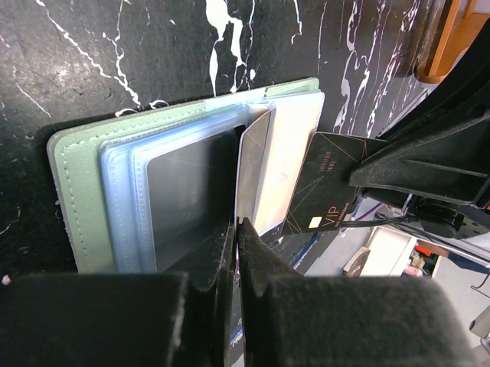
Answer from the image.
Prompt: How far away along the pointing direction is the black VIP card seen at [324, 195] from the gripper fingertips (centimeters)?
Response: 5.1 centimeters

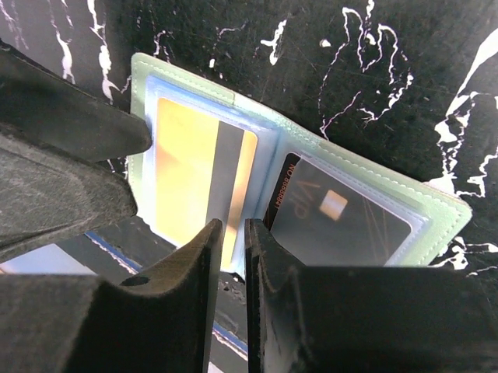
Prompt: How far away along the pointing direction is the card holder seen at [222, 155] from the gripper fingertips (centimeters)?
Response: 2.1 centimeters

